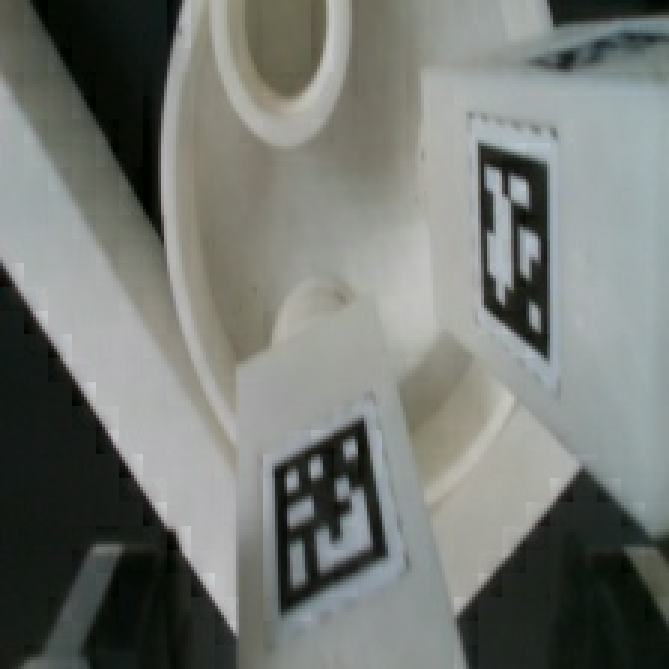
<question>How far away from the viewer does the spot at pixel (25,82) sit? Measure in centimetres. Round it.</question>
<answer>Around 12cm</answer>
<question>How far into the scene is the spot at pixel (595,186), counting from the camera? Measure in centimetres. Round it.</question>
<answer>Around 7cm</answer>
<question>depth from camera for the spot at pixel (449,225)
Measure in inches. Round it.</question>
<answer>Around 4in</answer>
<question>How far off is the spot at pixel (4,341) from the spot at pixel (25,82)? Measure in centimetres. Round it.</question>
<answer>Around 6cm</answer>
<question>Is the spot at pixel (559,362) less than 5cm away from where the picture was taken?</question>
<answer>No</answer>
